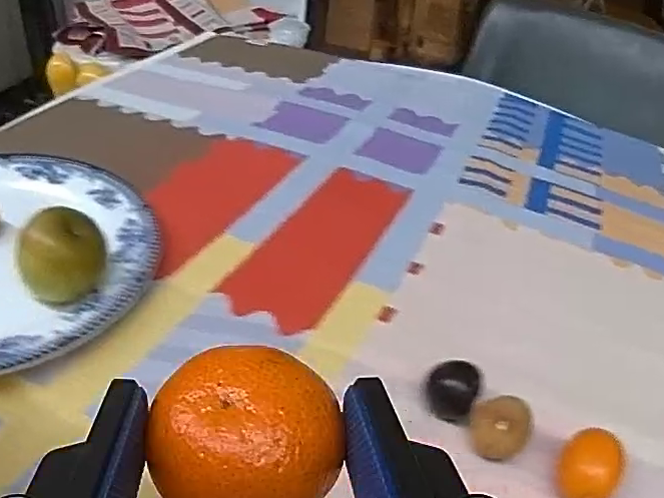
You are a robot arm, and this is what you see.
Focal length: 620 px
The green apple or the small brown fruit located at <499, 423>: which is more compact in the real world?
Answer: the small brown fruit
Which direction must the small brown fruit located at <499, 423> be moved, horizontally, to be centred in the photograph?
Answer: left
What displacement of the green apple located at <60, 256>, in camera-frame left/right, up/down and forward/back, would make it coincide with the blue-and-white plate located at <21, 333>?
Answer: left 2.0 cm, down 3.8 cm and back 0.3 cm
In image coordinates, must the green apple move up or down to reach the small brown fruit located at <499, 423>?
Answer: down
